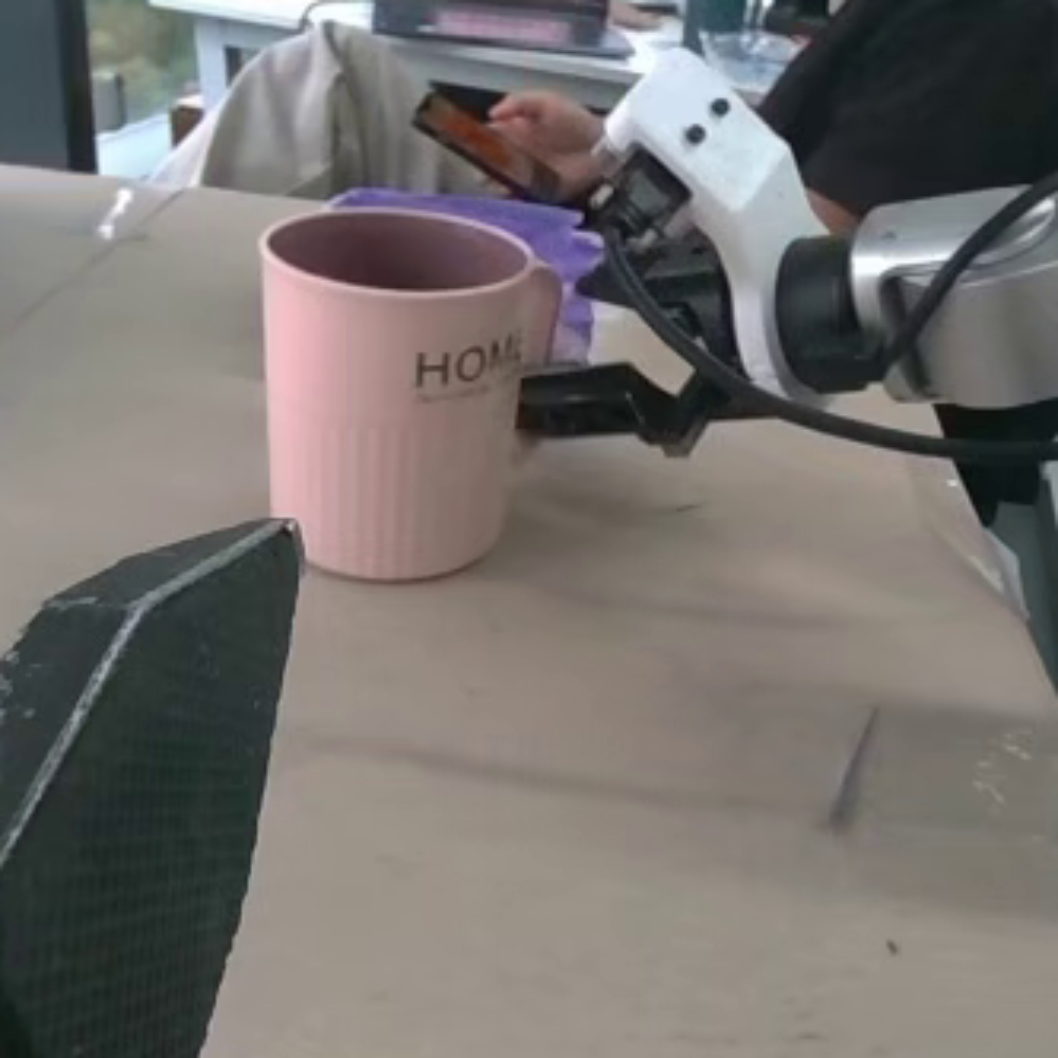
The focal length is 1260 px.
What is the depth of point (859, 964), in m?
0.265
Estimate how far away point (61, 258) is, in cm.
56.8
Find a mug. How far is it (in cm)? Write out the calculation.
Location: (411, 319)
Opposite edges: (268, 395), (516, 395)
Size in the image = 516 − 268 = 248 px
Real size ≈ 7.0 cm
Depth = focal length × real size / size in the image = 1260 × 7.0 / 248 = 35.6 cm
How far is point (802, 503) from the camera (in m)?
0.442
